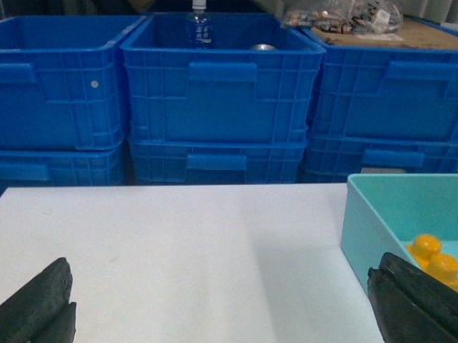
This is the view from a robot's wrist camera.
Prompt: From the fingertips, how far forward (along the gripper axis) is the blue box seen at (367, 216)?
A) 0.240 metres
B) 0.137 metres
C) 0.421 metres
Response: A

Prompt: What's the horizontal offset of the blue box seen at (367, 216) from the tool tip in this view?
A) right by 0.177 metres
B) left by 0.177 metres
Response: A

